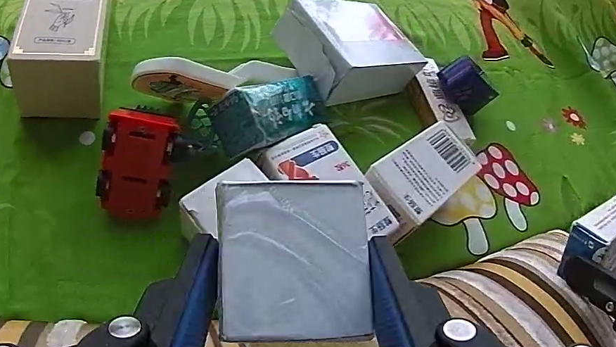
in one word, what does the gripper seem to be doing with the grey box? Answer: grasping
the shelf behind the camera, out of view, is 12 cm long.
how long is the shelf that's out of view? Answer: 12 cm long
What's the silver-grey box @ 294,257's width? (in inches) Answer: Close to 1.5 in.
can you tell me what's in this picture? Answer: a gripper is around a grey box, with more small boxes and a red toy vehicle lying on a green cloth with a mushroom pattern.
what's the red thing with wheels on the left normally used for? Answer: it's a toy vehicle for kids to play with.
